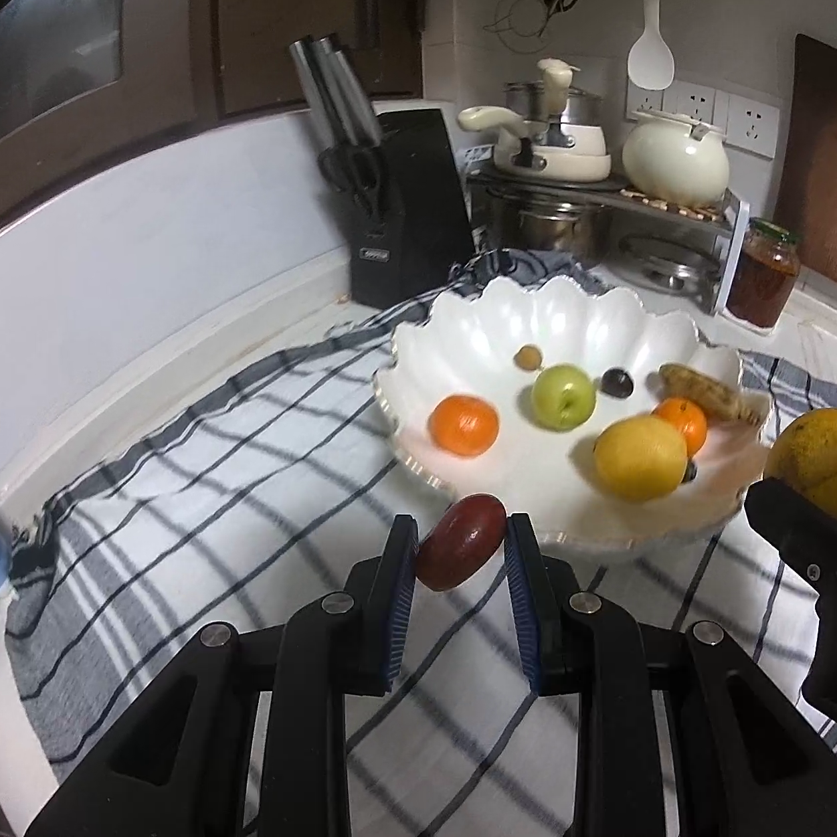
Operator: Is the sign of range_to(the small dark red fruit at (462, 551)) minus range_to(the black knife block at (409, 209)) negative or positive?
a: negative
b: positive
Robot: a
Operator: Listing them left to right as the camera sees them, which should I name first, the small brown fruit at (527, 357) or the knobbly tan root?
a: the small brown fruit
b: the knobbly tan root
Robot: a
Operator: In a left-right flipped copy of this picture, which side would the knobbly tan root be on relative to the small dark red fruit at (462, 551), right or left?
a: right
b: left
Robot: b
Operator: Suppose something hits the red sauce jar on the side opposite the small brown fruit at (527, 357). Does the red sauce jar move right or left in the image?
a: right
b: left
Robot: b
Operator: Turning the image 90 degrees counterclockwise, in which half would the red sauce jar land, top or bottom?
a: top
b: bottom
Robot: a
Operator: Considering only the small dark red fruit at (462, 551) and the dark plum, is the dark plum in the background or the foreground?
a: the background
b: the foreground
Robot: a
